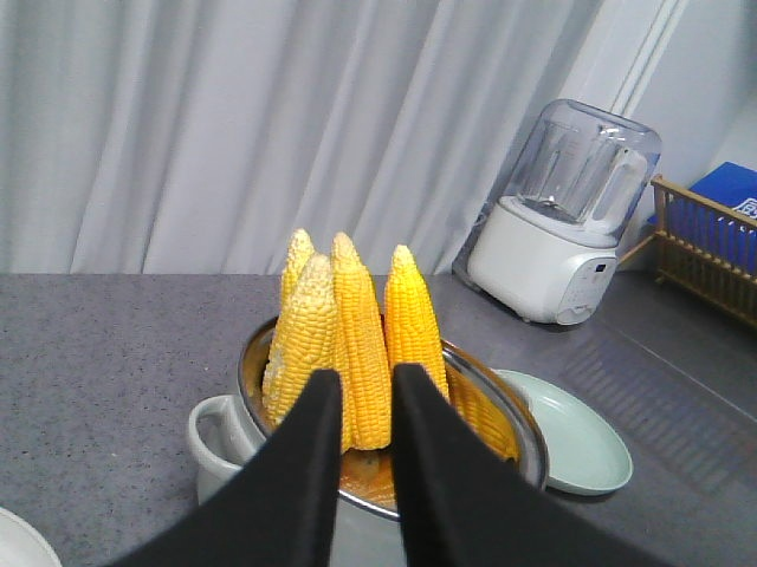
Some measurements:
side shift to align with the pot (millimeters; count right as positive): 4
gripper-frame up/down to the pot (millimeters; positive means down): 196
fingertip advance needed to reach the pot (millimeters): 157
